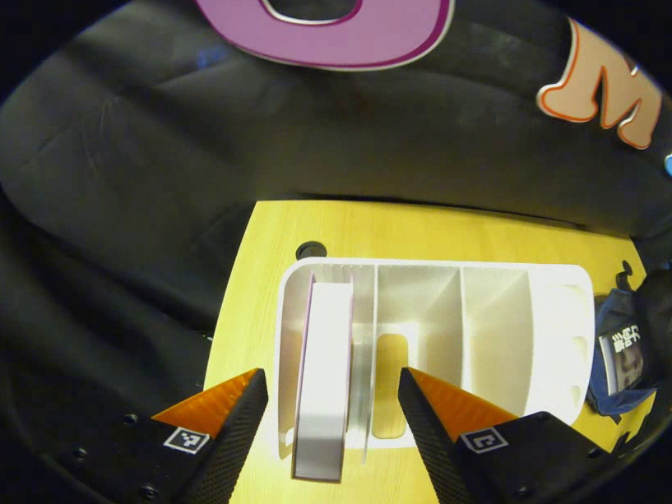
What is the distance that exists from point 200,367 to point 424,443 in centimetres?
69.0

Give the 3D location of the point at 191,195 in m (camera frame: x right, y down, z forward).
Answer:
(-0.264, -0.122, 0.421)

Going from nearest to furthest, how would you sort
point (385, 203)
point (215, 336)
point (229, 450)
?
1. point (229, 450)
2. point (215, 336)
3. point (385, 203)

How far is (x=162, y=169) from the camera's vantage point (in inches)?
13.64

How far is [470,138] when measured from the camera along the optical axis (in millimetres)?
301

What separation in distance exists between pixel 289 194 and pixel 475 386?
506mm

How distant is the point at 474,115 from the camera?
10.19 inches

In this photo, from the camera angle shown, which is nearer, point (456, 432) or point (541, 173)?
point (456, 432)

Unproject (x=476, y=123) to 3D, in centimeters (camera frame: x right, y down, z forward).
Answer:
(18.2, -19.4, 27.1)

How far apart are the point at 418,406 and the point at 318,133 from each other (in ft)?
1.228

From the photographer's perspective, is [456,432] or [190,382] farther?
[190,382]

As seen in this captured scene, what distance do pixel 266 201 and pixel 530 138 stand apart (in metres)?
0.510

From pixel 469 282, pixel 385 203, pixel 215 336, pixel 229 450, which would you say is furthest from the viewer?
pixel 385 203

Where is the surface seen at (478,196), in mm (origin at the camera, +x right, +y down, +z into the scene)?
(264, -123, 431)

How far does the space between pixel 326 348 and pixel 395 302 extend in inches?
6.68

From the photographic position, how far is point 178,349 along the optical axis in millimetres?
535

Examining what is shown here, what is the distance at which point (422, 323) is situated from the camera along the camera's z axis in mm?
350

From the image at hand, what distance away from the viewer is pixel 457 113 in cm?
26.4

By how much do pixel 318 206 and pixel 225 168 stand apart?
0.206 meters

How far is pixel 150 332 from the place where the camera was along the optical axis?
479mm

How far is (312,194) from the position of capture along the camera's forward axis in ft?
1.688

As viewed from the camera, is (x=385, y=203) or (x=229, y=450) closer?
(x=229, y=450)

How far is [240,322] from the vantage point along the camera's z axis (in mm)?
391
